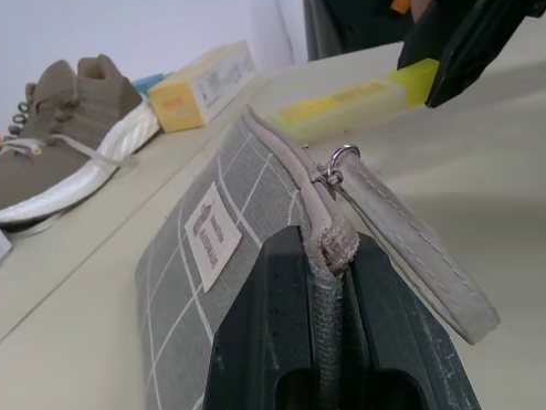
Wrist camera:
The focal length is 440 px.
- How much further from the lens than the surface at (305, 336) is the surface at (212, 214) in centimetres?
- I'd say 11.5 cm.
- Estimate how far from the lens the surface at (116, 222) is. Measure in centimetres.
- Approximately 35.9 cm.
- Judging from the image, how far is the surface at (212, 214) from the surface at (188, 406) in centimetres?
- I get 7.1 cm.
